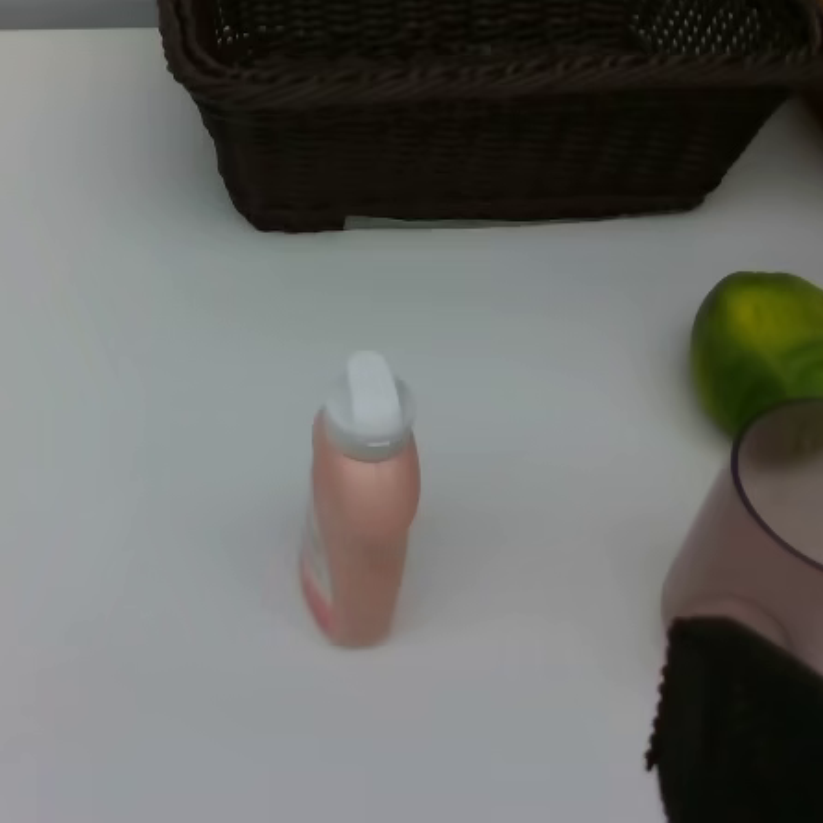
If you cut the photo vertically between the mauve cup and the pink bottle seen at [362, 510], would the pink bottle seen at [362, 510] be on the right-hand piece? Answer: No.
Going to the green fruit seen at [768, 333] after the pink bottle seen at [362, 510], would the gripper head right or left? Answer: Right.
